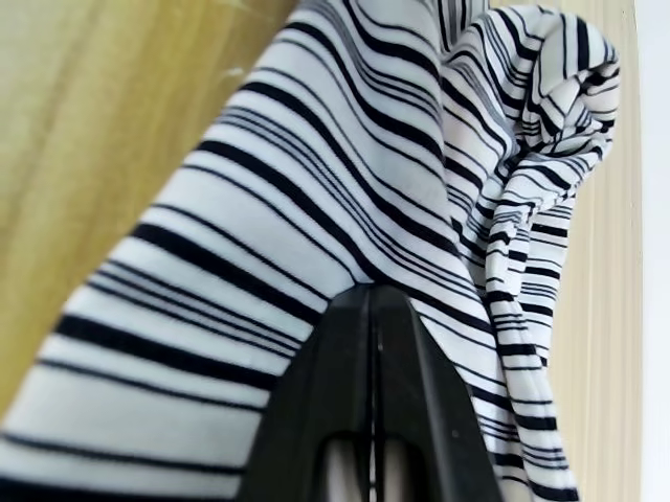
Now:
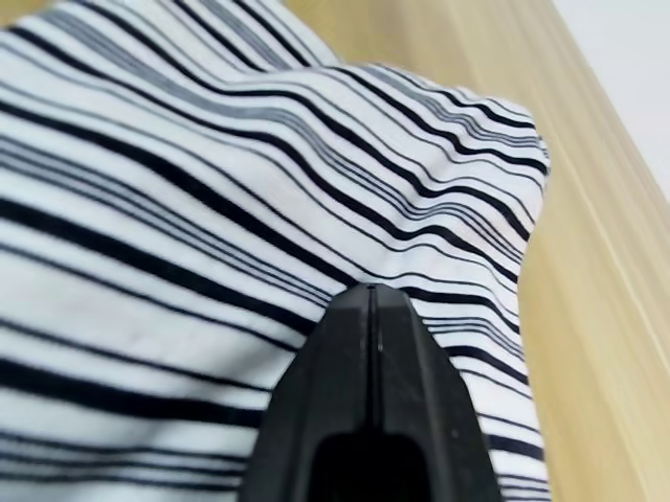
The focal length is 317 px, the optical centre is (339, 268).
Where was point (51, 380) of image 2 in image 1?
on the gripper
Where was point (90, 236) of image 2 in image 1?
moved
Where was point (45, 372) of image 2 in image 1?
on the gripper
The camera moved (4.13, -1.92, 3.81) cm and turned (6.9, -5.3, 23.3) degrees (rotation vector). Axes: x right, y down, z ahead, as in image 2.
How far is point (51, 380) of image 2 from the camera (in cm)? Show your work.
Match in image 1: it moves with the camera, so can't triangulate
Depth ≈ 6.2 cm
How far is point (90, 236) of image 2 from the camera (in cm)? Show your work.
Match in image 1: it moved, so can't triangulate
Depth ≈ 7.2 cm
